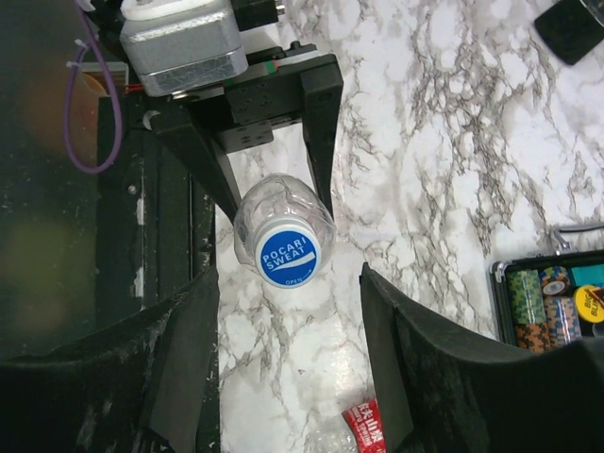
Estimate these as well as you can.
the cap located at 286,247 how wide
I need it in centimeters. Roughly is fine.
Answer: Somewhere near 3 cm.
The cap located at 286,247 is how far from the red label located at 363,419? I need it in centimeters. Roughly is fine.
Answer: About 37 cm apart.
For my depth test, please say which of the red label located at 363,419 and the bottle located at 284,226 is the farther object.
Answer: The red label lies farther out.
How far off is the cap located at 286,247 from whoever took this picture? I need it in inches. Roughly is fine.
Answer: Roughly 6 in from the viewpoint.
